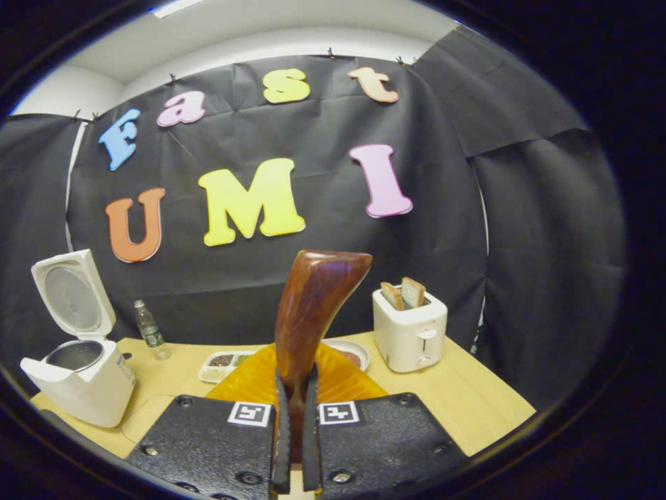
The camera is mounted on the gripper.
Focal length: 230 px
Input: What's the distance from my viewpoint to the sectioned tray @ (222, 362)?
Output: Around 18.5 in.
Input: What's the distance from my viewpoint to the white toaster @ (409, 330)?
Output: Around 15.7 in.
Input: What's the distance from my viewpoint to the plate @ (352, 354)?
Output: Around 20.5 in.
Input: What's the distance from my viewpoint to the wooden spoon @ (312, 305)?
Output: Around 3.2 in.
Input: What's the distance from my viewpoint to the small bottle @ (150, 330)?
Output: Around 17.3 in.
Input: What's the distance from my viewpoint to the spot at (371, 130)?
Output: Around 29.4 in.
